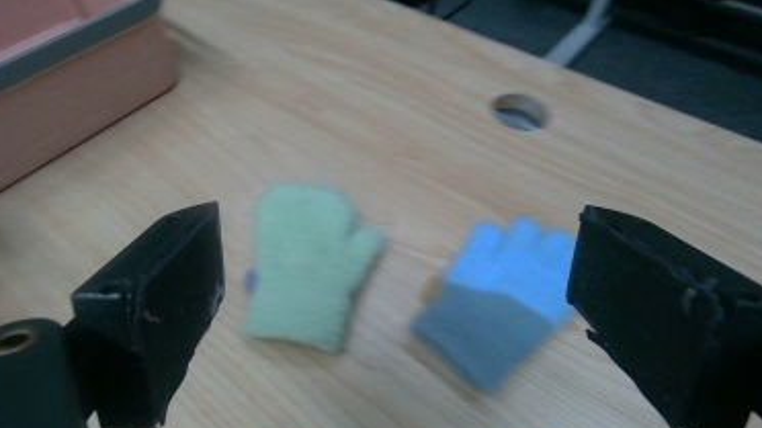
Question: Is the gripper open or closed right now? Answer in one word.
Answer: Open

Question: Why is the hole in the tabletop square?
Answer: It isn't square; it's round.

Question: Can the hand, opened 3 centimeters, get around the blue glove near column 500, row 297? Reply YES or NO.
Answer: NO.

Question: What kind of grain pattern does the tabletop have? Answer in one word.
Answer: Wood

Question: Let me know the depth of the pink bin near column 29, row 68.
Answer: 29 centimeters.

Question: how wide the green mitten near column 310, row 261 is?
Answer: 7 centimeters.

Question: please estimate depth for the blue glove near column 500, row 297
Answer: 27 centimeters.

